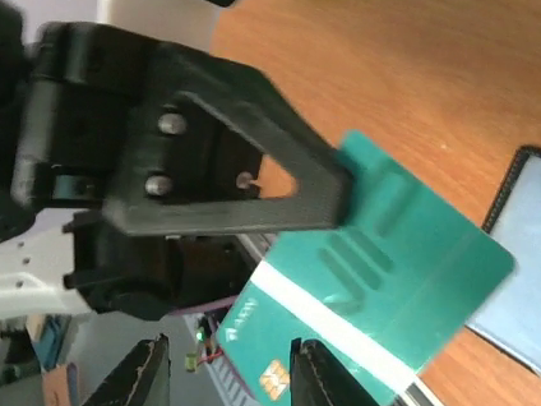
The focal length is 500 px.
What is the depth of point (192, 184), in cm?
17.3
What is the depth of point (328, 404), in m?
0.07
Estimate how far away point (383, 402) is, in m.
0.12
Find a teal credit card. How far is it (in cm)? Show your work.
Position in the image: (384, 286)
Opposite edges: (273, 247), (423, 367)
Size in pixels = sqrt((423 - 273)**2 + (367 - 247)**2) = 192 px
True size ~ 5.3 cm
Distance = focal length * true size / size in pixels = 500 * 5.3 / 192 = 13.8 cm
